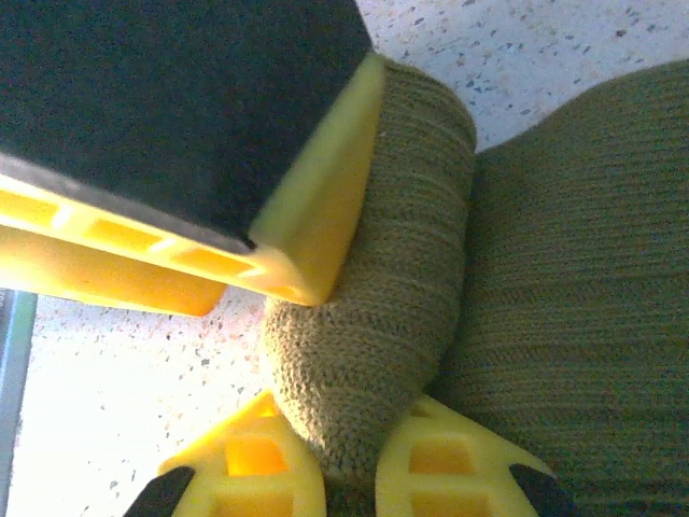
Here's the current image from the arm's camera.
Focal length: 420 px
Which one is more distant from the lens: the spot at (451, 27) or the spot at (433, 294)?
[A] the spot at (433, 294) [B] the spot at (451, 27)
[B]
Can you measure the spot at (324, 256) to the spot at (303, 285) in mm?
6 millimetres
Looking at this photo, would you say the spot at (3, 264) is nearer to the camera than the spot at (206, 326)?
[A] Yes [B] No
[A]
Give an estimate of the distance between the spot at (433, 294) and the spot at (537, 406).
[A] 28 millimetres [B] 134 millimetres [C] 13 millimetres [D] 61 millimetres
[A]
